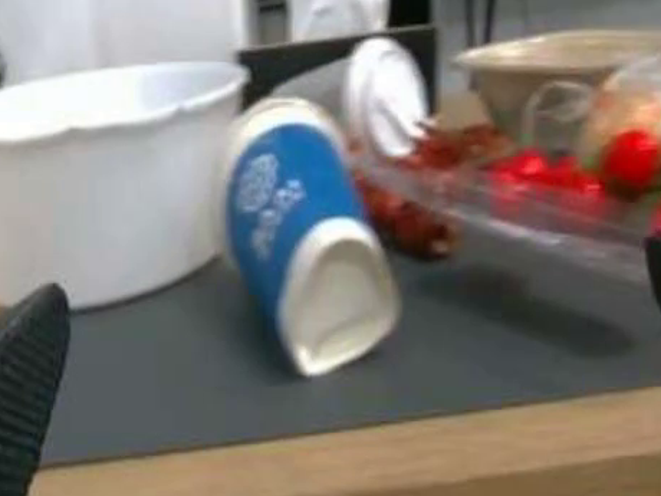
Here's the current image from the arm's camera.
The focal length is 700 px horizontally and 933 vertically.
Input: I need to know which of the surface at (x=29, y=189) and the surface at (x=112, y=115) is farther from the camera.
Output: the surface at (x=112, y=115)
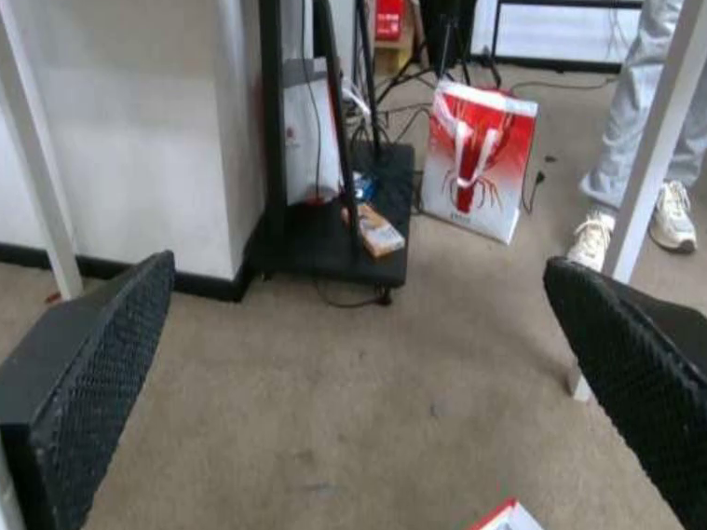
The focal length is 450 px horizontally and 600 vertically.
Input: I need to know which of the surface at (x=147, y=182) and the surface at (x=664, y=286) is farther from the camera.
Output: the surface at (x=664, y=286)
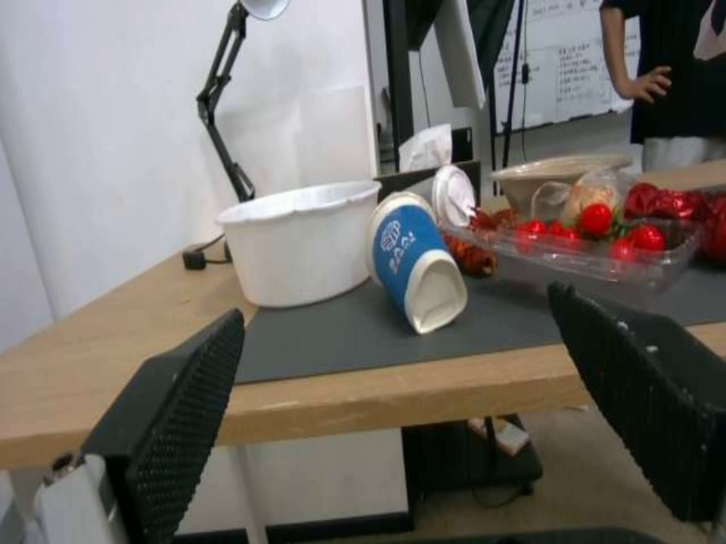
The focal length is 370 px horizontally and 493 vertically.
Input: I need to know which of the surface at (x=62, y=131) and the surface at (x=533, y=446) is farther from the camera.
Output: the surface at (x=533, y=446)
